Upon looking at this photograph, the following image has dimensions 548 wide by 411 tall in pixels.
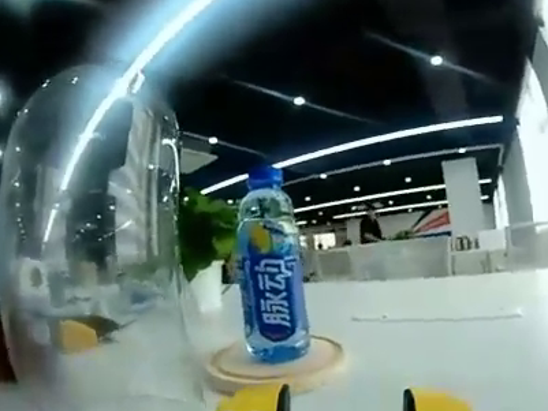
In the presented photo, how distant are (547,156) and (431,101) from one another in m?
1.646

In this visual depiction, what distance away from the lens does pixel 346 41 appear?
2.455 metres

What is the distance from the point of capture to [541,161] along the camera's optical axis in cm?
211.0

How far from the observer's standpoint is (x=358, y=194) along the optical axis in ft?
15.487

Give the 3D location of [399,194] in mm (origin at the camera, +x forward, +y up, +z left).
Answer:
(4544, 219, -2079)

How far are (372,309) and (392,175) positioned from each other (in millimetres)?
4503

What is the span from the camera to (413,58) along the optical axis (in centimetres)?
253.8

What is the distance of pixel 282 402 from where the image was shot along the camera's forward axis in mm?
81

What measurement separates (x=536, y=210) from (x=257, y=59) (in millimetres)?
3629

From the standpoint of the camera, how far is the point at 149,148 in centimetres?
18.6

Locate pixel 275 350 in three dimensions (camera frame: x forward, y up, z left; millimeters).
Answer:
(273, -147, 4)

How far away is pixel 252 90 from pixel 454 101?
253.2 cm

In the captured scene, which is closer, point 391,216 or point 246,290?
point 246,290

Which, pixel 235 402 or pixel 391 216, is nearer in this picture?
pixel 235 402

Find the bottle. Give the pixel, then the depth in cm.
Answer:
[269, 268], 28.1 cm

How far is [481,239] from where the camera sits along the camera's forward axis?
280.4cm

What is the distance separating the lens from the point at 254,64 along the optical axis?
279.6 centimetres

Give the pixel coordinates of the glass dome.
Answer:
(92,241)
